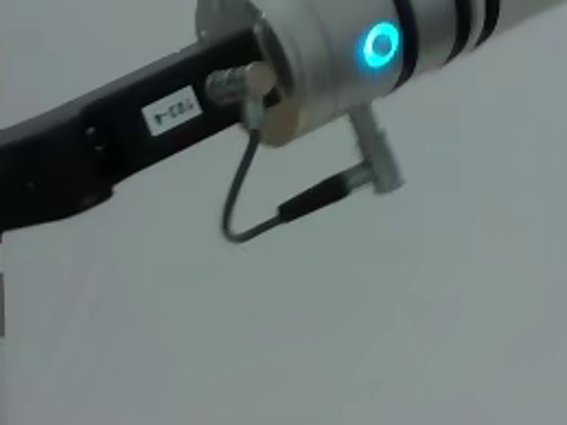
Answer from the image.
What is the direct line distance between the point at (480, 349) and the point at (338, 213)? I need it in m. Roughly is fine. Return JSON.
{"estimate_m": 0.12}
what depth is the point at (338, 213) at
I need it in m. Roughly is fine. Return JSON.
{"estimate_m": 0.85}
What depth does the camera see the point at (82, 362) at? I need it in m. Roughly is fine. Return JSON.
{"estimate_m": 0.89}
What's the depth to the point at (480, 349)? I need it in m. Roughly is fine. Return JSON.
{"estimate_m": 0.83}
